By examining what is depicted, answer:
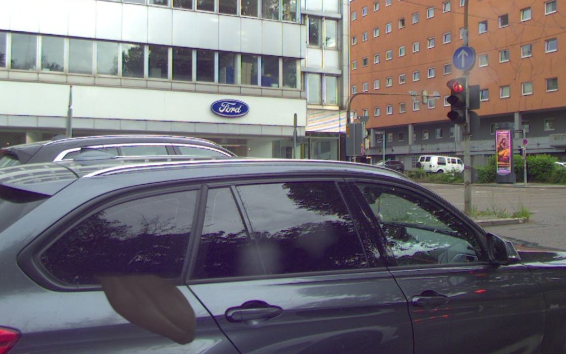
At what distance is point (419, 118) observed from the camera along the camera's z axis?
76.4 m

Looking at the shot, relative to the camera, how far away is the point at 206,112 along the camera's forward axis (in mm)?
26351

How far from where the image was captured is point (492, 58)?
65122 millimetres

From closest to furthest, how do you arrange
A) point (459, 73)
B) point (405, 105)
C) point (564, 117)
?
point (564, 117)
point (459, 73)
point (405, 105)

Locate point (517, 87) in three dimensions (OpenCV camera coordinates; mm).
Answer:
(25660, -9625, 62455)

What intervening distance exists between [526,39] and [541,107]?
7595 millimetres

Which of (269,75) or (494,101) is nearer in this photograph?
(269,75)

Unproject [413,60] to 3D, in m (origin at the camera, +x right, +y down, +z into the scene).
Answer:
(17.96, -15.63, 76.08)

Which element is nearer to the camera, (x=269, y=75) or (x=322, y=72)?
(x=269, y=75)

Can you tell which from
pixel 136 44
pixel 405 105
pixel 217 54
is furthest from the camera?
pixel 405 105

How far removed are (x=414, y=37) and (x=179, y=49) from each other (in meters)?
54.1

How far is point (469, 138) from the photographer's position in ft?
223

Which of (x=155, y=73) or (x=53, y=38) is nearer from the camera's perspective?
(x=53, y=38)

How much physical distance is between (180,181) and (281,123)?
26.5 m

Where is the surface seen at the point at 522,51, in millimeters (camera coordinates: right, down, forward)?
(26078, -13406, 61728)

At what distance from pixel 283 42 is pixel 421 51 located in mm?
50960

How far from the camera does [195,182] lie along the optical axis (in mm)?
2156

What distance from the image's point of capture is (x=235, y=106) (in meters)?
27.0

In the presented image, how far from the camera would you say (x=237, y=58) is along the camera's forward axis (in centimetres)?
2741

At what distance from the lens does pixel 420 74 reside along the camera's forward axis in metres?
75.0

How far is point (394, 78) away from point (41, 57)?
61.3 metres

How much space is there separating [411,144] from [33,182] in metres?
77.2

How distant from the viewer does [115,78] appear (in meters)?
24.1
